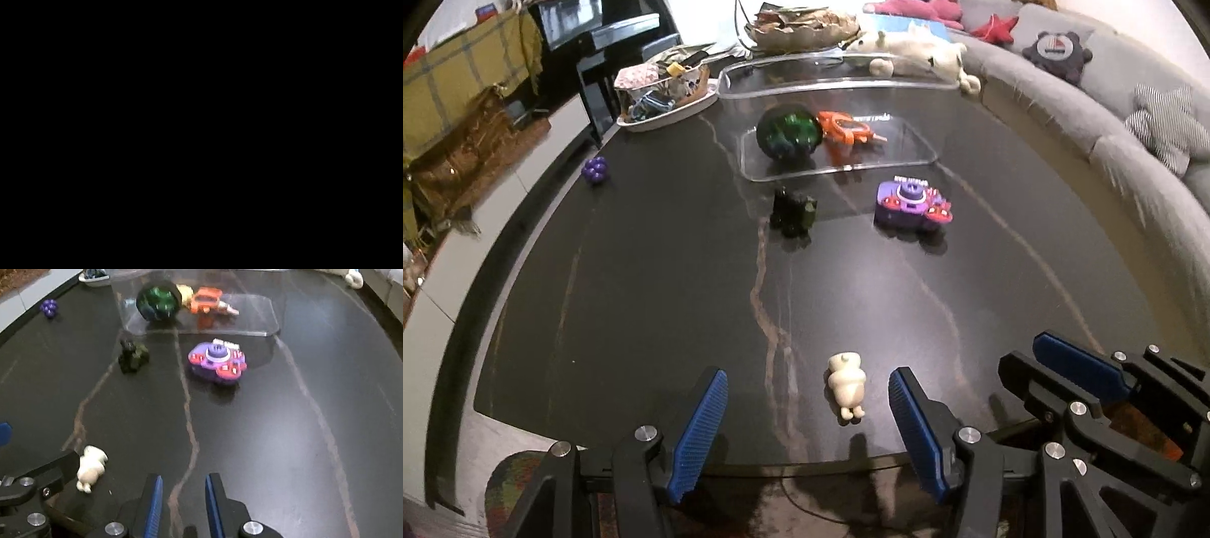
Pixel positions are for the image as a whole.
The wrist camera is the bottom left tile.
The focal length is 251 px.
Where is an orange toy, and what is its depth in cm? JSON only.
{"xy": [209, 299], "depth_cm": 27.6}
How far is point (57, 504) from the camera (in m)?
0.175
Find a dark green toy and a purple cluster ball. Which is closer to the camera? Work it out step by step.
Dark green toy: pixel (132, 357), depth ≈ 25.7 cm
Purple cluster ball: pixel (50, 308), depth ≈ 41.9 cm
Compare the depths: 25.7 < 41.9
Closer: dark green toy
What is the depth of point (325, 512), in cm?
14.9
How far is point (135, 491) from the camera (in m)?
0.179
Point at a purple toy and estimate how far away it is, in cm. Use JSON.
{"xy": [217, 362], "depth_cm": 23.8}
